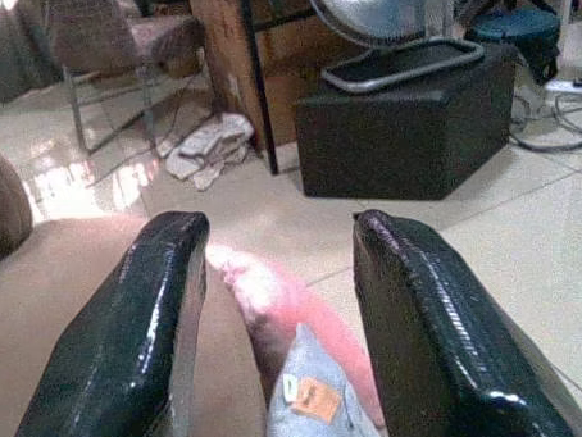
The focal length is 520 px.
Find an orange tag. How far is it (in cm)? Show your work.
Position in the image: (318, 400)
Opposite edges: (298, 392), (336, 410)
Size in the image = √((336 − 298)² + (410 − 392)²) = 42 px
True size ≈ 4.3 cm
Depth = focal length × true size / size in the image = 520 × 4.3 / 42 = 53.2 cm
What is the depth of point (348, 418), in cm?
54.5
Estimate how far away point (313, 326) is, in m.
0.749
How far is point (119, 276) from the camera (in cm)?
7.4
